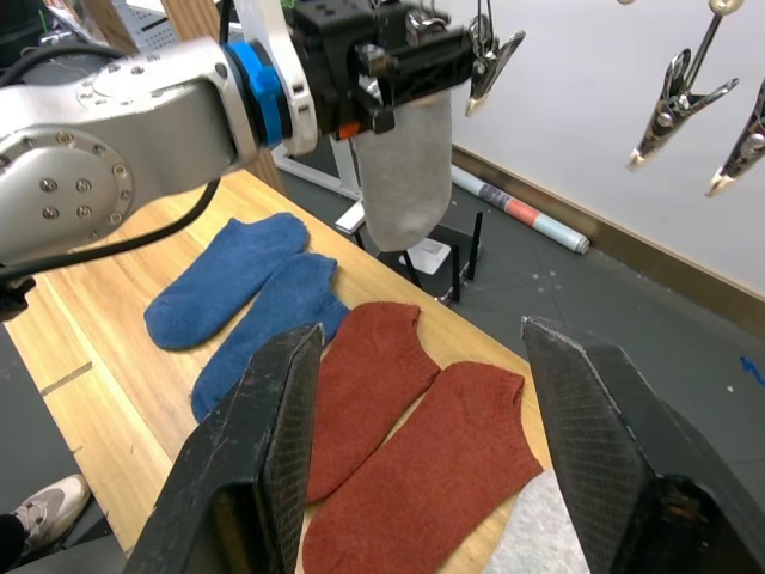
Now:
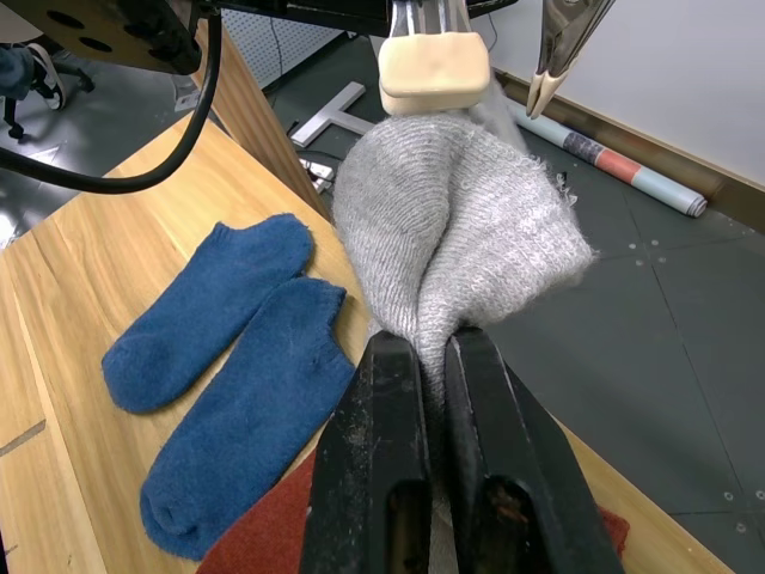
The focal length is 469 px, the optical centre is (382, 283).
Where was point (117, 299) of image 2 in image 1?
[145, 274]
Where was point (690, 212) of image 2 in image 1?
[577, 250]
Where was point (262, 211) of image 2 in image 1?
[264, 212]
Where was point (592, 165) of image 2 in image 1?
[502, 211]
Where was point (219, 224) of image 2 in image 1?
[232, 219]
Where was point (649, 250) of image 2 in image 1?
[548, 279]
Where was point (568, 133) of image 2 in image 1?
[482, 184]
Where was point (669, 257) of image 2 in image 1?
[564, 285]
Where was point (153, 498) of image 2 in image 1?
[206, 394]
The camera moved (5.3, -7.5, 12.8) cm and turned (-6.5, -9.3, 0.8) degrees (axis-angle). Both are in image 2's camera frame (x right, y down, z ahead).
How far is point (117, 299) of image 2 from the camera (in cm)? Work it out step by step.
In image 1: (145, 274)
Lens distortion: small
With the camera's turn undone = (145, 274) rotated by (6.5, 9.3, -0.8) degrees = (232, 225)
Shift in x = 232 - 117 = 115 px
Pixels from centre = 232 - 382 = -150 px
Depth = (focal length × move right - pixels from centre × move ahead) / shift = (469 × 5.3 - (-150) × 12.8) / 115 = (2485.7 - (-1920)) / 115 = 4405.7 / 115 = 38.3 cm
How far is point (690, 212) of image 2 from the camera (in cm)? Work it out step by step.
In image 1: (577, 250)
Lens distortion: small
With the camera's turn undone = (577, 250) rotated by (6.5, 9.3, -0.8) degrees = (677, 187)
Shift in y = 187 - 212 = -25 px
Pixels from centre = 187 - 283 = -96 px
Depth = (focal length × move down - pixels from centre × move ahead) / shift = (469 × (-7.5) - (-96) × 12.8) / (-25) = (-3517.5 - (-1228.8)) / (-25) = -2288.7 / (-25) = 91.5 cm
